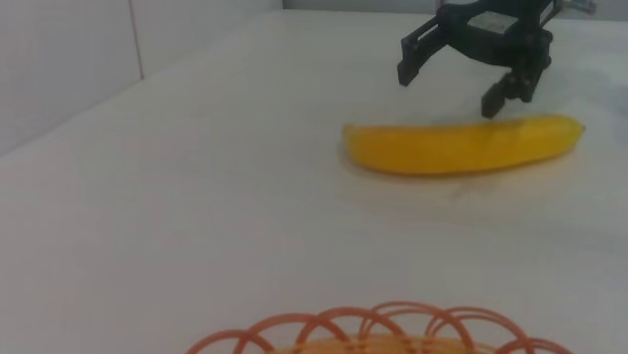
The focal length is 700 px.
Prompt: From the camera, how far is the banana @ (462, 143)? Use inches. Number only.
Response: 20.8

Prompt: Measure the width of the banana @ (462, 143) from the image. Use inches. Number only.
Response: 1.5

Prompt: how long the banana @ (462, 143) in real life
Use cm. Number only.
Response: 17.9

